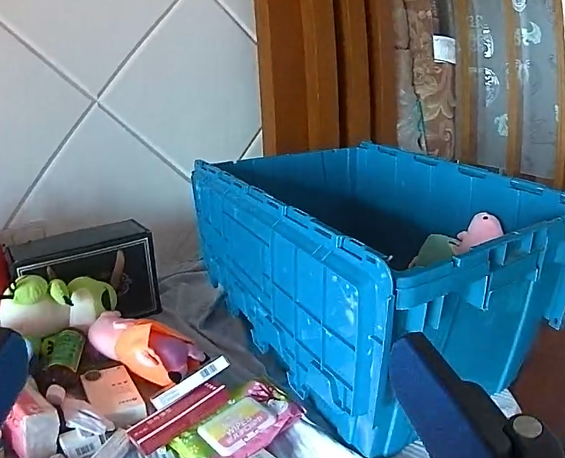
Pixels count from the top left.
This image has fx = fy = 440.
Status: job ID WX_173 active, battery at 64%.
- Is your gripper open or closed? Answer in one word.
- Open
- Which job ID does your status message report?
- WX_173
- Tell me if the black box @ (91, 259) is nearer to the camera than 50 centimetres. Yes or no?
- No
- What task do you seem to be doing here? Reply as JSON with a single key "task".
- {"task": "moving assorted items between a pile and a plastic bin"}
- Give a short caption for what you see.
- Blue bin beside toys and packages
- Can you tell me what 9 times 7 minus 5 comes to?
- 58
